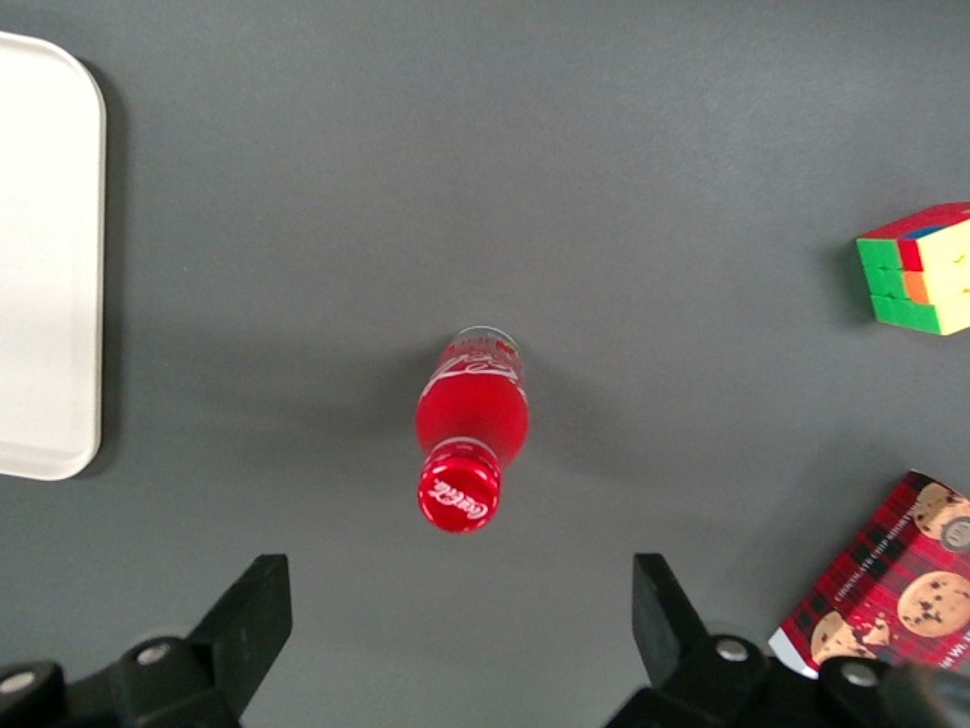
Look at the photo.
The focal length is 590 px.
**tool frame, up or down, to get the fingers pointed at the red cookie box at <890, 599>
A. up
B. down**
B. down

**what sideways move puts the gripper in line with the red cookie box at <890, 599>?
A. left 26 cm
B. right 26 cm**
B. right 26 cm

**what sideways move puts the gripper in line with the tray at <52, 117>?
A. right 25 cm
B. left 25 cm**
B. left 25 cm

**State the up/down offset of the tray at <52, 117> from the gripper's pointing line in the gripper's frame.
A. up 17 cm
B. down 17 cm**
A. up 17 cm

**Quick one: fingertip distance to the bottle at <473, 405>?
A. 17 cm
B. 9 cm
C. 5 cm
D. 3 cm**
B. 9 cm

